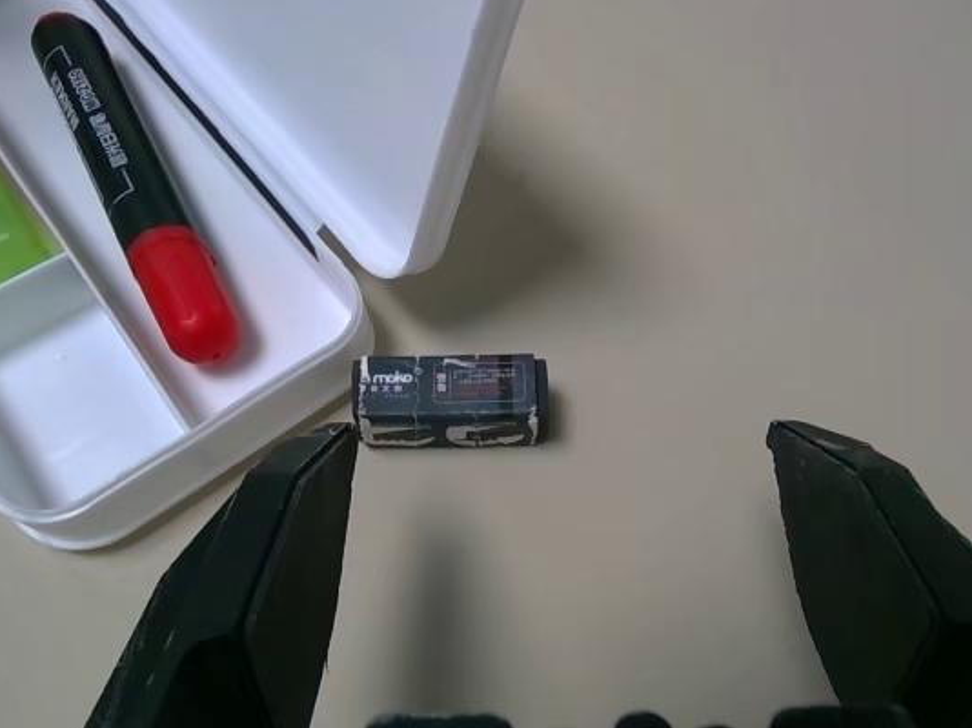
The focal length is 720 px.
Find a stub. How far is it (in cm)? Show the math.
Position in the image: (412, 399)
Endpoints: (354, 401), (546, 401)
Apparent size = 546 − 354 = 192 px
Real size ≈ 4.1 cm
Depth = focal length × real size / apparent size = 720 × 4.1 / 192 = 15.4 cm
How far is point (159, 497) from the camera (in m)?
0.148
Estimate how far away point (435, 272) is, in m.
0.184
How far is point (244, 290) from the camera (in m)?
0.174
